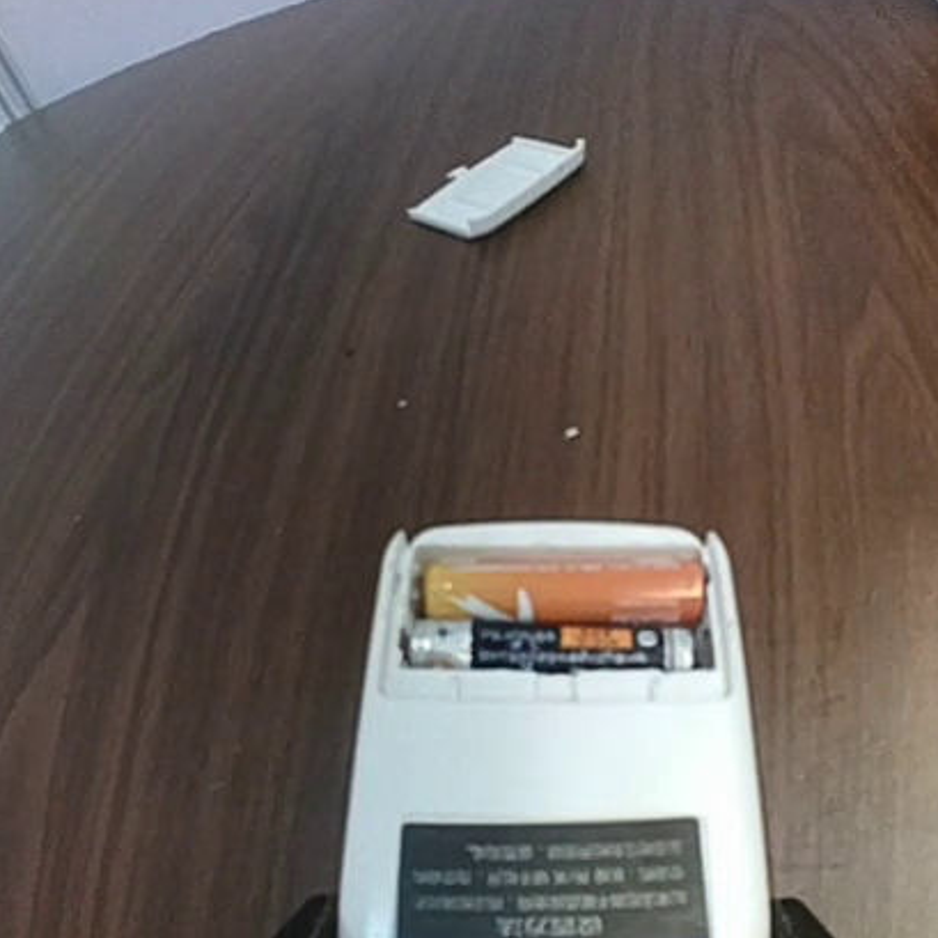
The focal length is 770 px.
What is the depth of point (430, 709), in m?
0.10
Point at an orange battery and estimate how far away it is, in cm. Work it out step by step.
Location: (654, 588)
Endpoints: (423, 589), (705, 589)
Apparent size = 705 - 423 = 282 px
True size ≈ 4.3 cm
Depth = focal length × true size / apparent size = 770 × 4.3 / 282 = 11.7 cm
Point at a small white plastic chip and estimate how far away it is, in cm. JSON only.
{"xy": [491, 191], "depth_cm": 21.5}
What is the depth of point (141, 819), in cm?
12.9
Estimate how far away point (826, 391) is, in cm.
15.2
